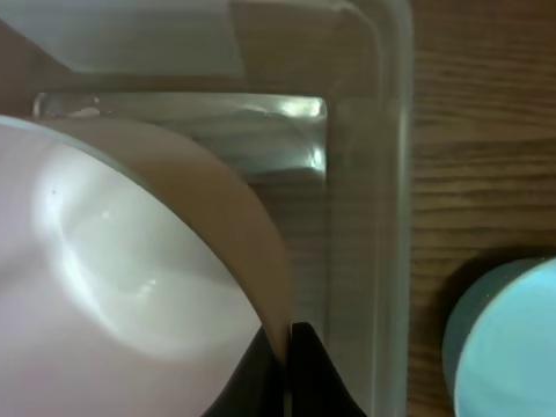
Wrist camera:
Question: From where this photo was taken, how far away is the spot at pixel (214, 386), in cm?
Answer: 13.5 cm

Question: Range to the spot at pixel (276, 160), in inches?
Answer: 8.0 in

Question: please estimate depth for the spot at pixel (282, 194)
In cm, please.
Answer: 20.4 cm

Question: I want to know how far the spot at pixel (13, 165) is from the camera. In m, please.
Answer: 0.118 m

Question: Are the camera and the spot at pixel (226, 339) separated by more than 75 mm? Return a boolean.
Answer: True

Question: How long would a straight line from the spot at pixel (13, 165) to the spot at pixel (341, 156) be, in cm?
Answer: 14.5 cm

